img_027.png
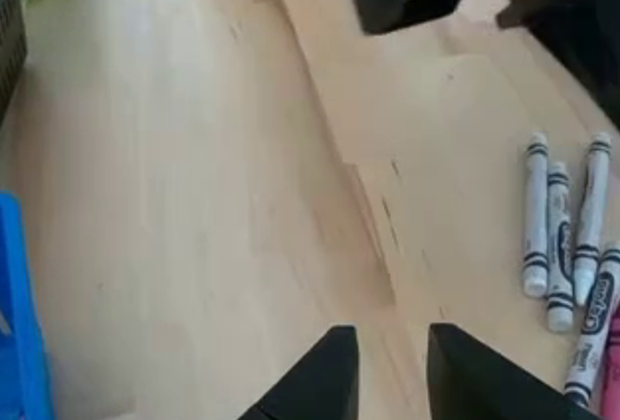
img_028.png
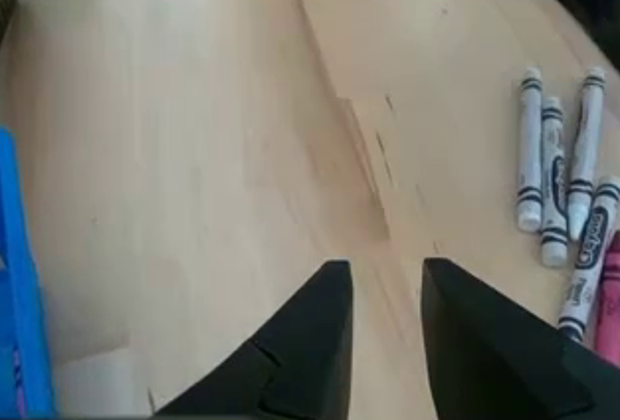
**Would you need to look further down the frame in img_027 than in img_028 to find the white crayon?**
yes

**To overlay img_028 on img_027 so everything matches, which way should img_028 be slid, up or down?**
down

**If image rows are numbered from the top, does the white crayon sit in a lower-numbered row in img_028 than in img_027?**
yes

